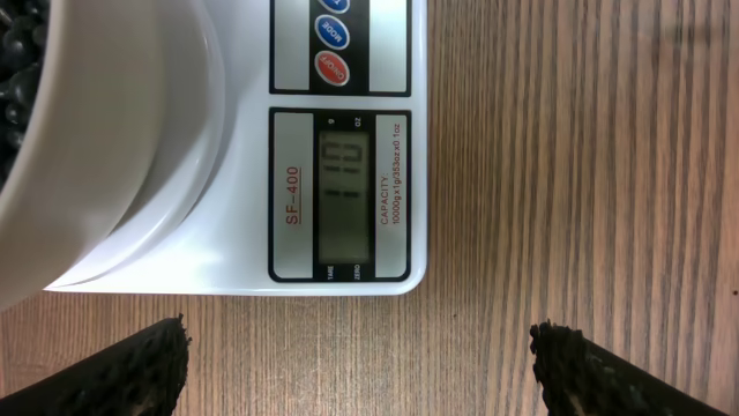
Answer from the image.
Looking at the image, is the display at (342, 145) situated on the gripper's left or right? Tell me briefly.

From what I can see, left.

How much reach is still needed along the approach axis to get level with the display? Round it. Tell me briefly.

3 inches or so.

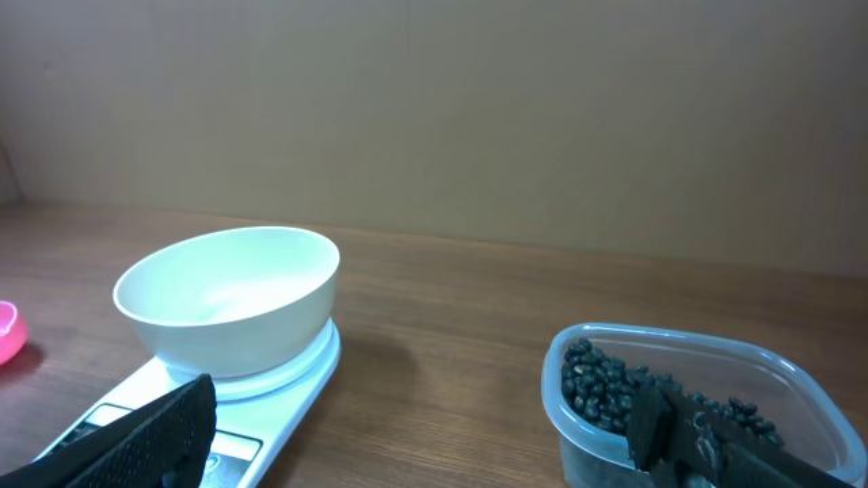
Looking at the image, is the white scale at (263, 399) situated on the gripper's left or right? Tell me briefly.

From what I can see, left.

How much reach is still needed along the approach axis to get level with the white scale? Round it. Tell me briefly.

7 inches or so.

